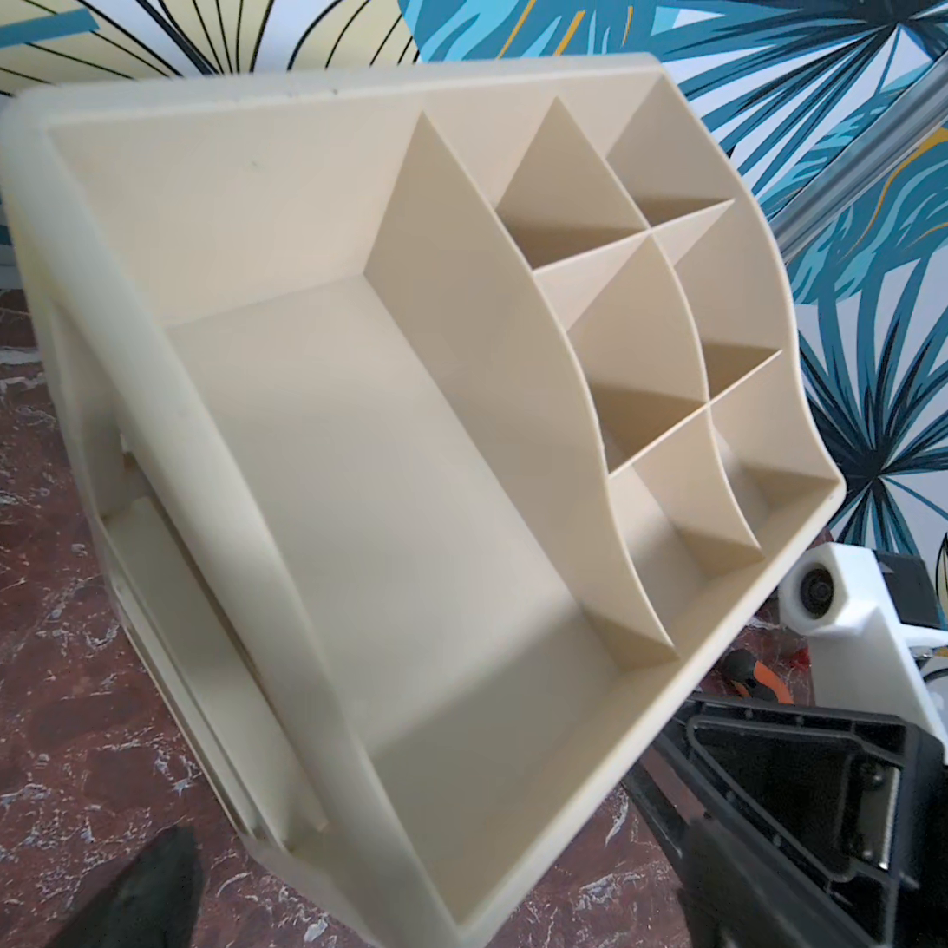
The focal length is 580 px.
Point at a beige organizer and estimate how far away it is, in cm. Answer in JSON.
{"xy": [415, 309], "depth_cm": 17.7}
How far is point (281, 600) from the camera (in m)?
0.10
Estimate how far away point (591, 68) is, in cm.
18.0
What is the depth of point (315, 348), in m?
0.17
